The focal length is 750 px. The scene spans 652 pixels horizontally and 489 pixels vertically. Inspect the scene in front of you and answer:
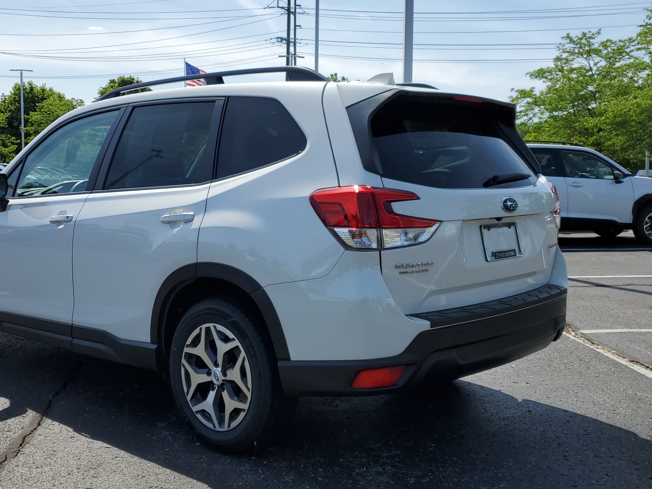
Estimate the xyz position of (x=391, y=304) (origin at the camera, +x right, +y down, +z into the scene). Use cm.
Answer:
(28, 25, 317)

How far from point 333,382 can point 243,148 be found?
1.25 m

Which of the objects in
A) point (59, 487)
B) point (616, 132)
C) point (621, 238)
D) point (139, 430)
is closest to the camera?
point (59, 487)

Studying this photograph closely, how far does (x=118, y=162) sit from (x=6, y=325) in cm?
150

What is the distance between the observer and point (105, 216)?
414 cm

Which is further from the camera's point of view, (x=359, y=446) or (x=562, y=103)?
(x=562, y=103)

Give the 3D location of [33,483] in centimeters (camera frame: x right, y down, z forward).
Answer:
(-131, 107, 332)

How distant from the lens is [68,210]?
442 centimetres

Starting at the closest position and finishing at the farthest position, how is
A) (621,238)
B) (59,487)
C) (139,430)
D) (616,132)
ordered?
1. (59,487)
2. (139,430)
3. (621,238)
4. (616,132)

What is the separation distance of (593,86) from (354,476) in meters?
38.2

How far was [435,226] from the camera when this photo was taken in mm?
3319

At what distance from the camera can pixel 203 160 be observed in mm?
3849

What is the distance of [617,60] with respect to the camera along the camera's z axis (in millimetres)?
38491

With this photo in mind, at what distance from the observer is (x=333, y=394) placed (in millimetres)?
3303

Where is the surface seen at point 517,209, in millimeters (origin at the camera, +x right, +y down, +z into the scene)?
(964, -174, 3766)

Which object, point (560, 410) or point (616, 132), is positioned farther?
point (616, 132)

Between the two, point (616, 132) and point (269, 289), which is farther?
point (616, 132)

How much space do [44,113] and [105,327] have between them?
247 feet

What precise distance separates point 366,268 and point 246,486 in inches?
44.4

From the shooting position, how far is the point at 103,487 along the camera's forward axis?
329 centimetres

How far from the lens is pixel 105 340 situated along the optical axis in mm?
4182

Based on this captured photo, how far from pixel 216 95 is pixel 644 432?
293 cm

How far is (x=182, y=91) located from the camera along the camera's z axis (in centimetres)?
411
